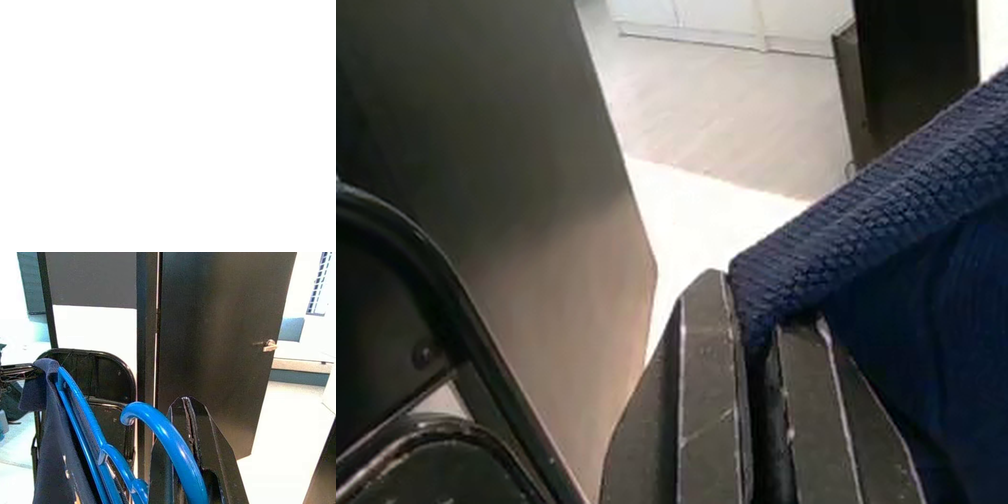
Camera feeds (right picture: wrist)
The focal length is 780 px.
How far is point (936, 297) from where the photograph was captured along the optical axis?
0.098m

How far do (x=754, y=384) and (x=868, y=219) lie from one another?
0.076 feet

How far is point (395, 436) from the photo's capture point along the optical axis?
0.507m

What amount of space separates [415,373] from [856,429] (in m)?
0.476

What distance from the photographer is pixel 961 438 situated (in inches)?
4.65

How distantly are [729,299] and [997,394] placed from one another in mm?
41

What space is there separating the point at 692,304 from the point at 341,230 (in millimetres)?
428

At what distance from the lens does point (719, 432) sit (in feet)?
0.247

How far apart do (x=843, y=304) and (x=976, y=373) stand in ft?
0.067

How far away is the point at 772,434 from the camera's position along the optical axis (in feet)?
0.258

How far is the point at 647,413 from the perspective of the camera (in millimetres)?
79

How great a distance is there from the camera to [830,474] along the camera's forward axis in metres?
0.073

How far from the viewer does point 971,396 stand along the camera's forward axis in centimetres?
10.5

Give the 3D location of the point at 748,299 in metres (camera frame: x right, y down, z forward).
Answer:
(0.009, 0.005, 0.092)

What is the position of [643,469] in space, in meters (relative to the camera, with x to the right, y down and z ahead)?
(-0.003, 0.020, 0.074)

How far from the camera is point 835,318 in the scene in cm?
10.1

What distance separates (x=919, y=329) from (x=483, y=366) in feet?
1.553

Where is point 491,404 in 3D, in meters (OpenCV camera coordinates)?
(-0.125, 0.105, 0.549)
